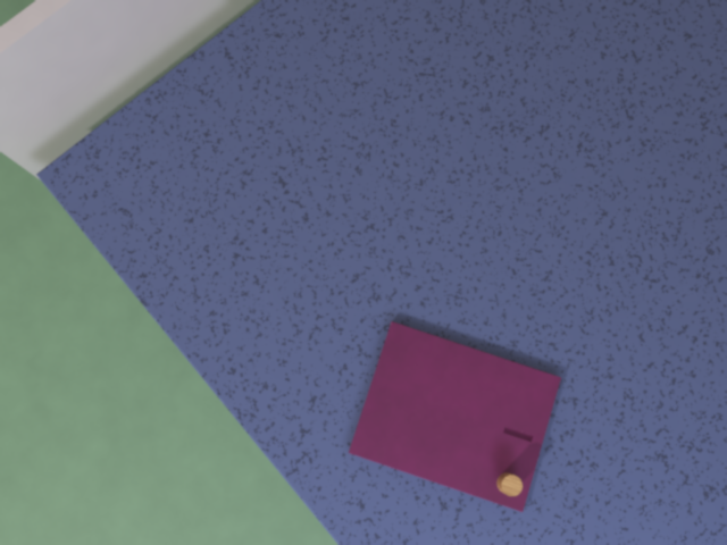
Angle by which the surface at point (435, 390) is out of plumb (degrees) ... 90°
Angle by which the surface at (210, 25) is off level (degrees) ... 90°
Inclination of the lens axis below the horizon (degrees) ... 80°
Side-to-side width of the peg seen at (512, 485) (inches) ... 0.8 inches
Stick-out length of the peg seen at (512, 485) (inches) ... 1.0 inches
